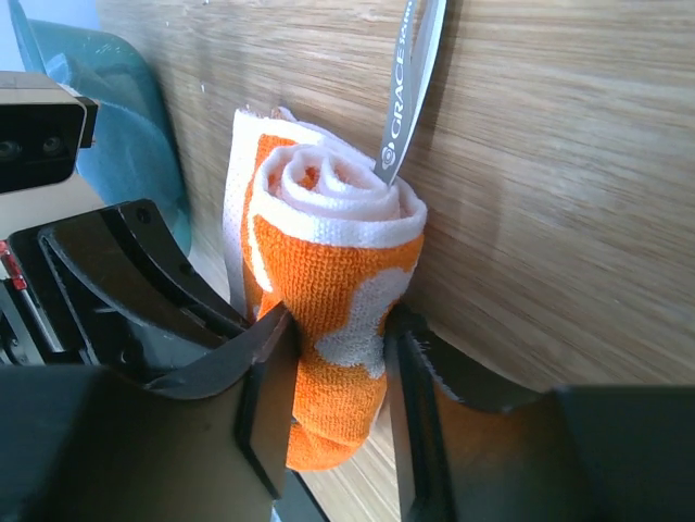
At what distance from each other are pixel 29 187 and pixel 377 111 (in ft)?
0.521

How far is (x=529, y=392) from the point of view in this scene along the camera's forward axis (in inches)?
3.04

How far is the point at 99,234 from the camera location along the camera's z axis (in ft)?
0.577

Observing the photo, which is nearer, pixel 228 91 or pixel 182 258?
pixel 182 258

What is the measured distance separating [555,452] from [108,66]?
1.205 feet

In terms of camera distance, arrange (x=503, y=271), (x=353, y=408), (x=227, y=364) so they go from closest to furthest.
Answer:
(x=227, y=364), (x=503, y=271), (x=353, y=408)

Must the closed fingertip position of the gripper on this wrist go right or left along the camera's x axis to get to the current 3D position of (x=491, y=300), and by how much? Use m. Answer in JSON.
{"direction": "right", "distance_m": 0.042}

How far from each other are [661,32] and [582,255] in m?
0.043

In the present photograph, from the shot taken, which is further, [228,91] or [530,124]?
[228,91]

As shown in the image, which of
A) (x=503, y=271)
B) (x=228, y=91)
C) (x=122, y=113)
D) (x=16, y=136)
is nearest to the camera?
(x=503, y=271)

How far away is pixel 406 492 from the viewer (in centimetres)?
10.2

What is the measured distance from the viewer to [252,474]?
0.082 metres

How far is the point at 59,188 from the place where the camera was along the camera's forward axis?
0.195 m

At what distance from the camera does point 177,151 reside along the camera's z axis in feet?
1.133

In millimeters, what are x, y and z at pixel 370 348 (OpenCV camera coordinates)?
(7, 27, 132)

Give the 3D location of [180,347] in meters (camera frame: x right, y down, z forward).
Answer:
(-0.068, 0.035, 0.171)

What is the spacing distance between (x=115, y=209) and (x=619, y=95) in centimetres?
18.9

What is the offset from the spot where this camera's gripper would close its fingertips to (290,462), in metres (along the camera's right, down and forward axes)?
(-0.022, 0.066, 0.027)

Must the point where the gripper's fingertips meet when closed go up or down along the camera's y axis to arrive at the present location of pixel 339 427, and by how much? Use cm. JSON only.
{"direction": "down", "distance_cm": 4.1}

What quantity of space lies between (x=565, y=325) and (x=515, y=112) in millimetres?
51

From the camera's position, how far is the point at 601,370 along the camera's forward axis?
9.6 cm

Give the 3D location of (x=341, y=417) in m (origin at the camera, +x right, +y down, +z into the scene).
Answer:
(-0.003, 0.054, 0.146)

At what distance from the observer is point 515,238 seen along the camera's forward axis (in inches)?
4.13

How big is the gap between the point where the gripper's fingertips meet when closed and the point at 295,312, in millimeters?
27

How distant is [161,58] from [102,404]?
0.337 m

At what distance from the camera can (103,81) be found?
301 millimetres

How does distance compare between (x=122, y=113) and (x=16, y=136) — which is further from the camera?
(x=122, y=113)
